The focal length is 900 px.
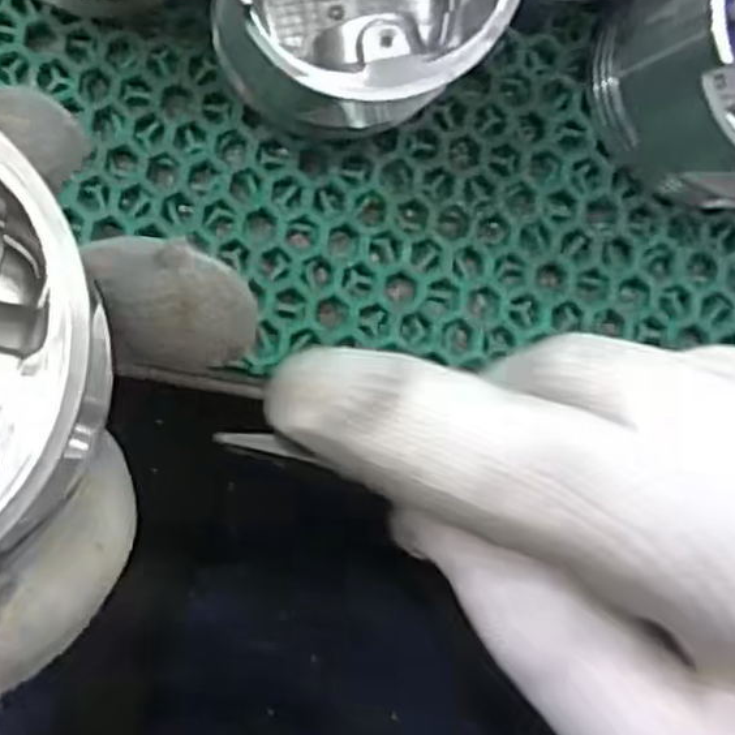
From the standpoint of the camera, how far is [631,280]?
277 mm

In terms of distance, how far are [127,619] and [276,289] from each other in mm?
165

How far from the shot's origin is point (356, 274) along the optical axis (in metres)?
0.259

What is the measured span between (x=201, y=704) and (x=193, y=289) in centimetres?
21.8

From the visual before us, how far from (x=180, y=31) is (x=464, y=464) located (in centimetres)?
16.4

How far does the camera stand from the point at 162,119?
0.244 m

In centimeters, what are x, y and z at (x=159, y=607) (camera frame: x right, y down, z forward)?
(-8.3, 9.2, 35.4)

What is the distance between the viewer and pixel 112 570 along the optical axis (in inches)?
6.02

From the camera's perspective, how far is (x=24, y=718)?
1.034 feet

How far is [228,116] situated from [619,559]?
0.163 metres

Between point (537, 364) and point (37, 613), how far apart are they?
0.095 m

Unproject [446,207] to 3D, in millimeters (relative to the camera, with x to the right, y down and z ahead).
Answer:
(20, -46, 264)

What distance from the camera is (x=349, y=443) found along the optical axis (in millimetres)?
142

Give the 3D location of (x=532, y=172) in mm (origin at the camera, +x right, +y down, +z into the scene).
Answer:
(44, -57, 270)

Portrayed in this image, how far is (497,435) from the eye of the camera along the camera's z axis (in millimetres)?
142

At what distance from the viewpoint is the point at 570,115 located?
271 mm

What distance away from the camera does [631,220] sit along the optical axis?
277mm
